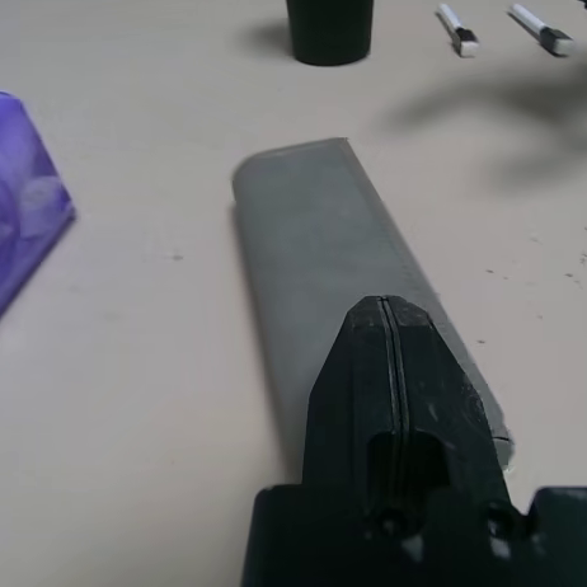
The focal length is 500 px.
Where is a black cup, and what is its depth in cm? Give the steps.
Position in the image: (329, 9)
Edges: (290, 21), (371, 21)
Apparent size = 371 - 290 = 81 px
Actual size ≈ 5.9 cm
Distance = focal length · actual size / apparent size = 500 · 5.9 / 81 = 36.4 cm
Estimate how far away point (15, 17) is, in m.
0.474
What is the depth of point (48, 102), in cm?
33.5
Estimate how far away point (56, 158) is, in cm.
28.1
